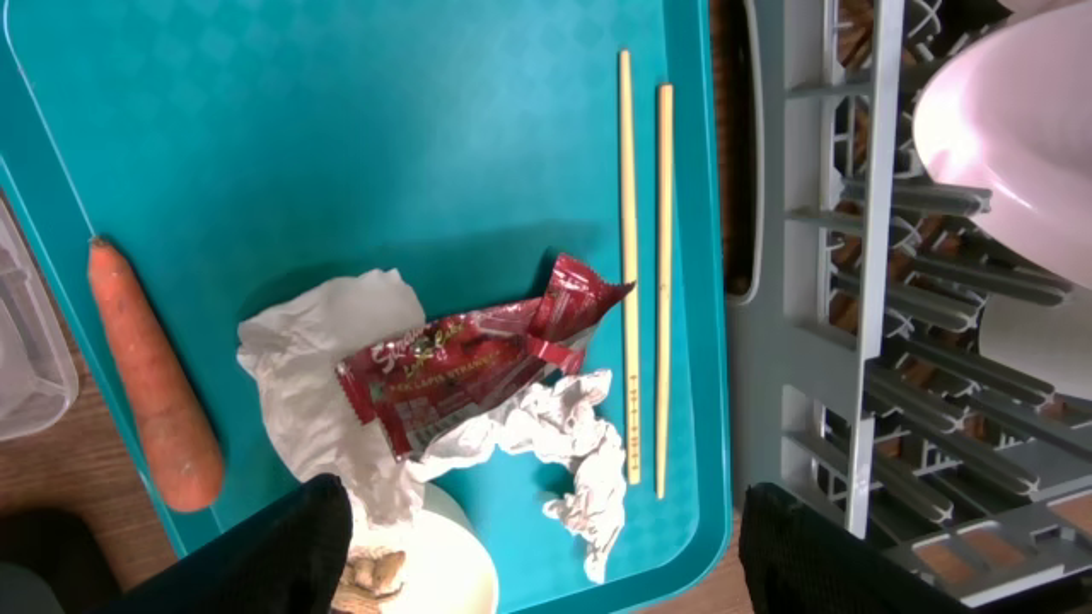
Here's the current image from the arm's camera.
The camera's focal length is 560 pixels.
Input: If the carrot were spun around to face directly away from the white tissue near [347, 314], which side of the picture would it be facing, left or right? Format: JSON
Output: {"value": "left"}
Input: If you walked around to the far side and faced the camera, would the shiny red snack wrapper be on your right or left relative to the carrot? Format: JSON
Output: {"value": "left"}
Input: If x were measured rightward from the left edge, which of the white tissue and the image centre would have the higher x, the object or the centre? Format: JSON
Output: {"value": "the centre"}
